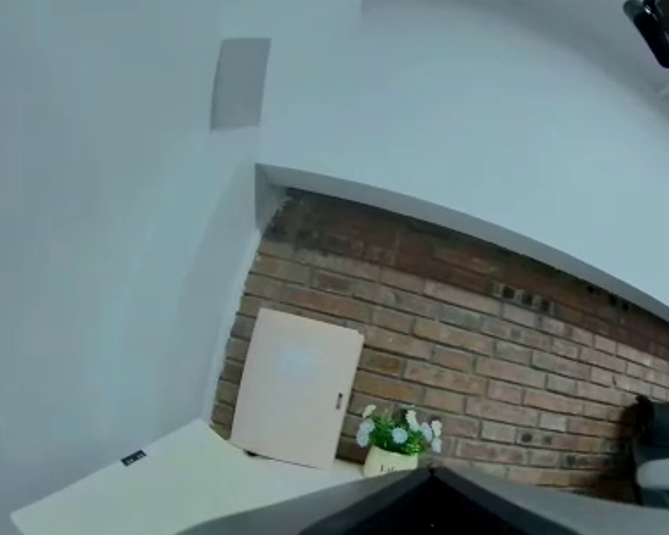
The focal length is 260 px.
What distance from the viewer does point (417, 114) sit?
711 mm

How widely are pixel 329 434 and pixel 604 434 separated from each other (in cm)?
86.1

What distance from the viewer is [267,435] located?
514mm

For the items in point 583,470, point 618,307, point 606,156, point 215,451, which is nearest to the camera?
point 215,451

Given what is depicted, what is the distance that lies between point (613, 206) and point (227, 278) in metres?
1.152

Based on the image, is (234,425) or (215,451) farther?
(234,425)

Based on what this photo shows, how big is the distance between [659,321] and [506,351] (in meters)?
0.754

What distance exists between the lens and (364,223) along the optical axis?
0.774m

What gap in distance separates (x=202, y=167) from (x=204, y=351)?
0.432 meters

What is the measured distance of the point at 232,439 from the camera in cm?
52.7

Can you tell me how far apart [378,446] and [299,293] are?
16.96 inches

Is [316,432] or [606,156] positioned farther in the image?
[606,156]

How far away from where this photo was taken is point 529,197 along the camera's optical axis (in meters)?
0.588

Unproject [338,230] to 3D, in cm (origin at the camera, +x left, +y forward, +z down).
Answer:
(-0.8, 77.7, -10.3)

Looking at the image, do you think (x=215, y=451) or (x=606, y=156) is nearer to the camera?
(x=215, y=451)

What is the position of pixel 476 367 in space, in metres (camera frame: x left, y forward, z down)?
(-0.364, 0.587, 0.256)

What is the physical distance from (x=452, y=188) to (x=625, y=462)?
1078 mm

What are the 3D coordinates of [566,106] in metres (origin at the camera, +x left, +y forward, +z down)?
(-0.774, 0.710, -0.672)

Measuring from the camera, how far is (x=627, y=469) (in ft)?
1.136

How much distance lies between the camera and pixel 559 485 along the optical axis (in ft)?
1.329

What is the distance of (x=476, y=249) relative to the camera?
0.703 metres

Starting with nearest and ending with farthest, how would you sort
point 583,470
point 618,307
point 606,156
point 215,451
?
point 215,451 → point 583,470 → point 618,307 → point 606,156

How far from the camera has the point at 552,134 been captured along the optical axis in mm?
662
